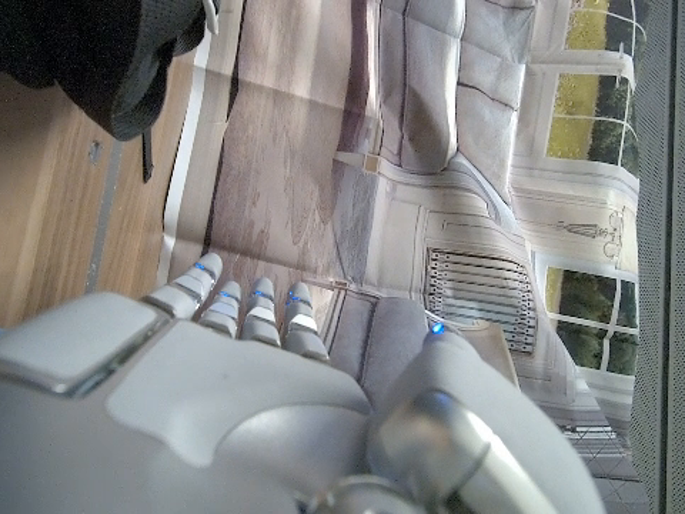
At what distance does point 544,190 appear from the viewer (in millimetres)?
660

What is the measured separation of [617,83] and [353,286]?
624 mm

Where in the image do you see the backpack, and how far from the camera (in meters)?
(77, 50), 0.099 meters

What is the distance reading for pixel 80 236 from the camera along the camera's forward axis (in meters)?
0.214

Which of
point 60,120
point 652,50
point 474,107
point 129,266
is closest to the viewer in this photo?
point 60,120

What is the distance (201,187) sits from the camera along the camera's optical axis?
42.5cm

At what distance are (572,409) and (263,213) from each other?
1.889 ft

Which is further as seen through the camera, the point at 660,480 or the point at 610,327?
the point at 660,480

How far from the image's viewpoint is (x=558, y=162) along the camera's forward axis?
0.660 meters

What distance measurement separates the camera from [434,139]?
555 mm

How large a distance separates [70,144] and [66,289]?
9.1 cm

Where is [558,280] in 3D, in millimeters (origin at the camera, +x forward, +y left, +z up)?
(661, -416, -43)

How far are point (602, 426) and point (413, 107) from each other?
1.942 feet

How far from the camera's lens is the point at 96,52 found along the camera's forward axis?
0.326 feet

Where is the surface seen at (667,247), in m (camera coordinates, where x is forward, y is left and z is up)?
(1.252, -1.147, 0.029)

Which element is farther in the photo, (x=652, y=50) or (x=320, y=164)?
(x=652, y=50)

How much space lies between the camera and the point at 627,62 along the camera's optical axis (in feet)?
2.166

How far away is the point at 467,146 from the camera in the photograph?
600 millimetres
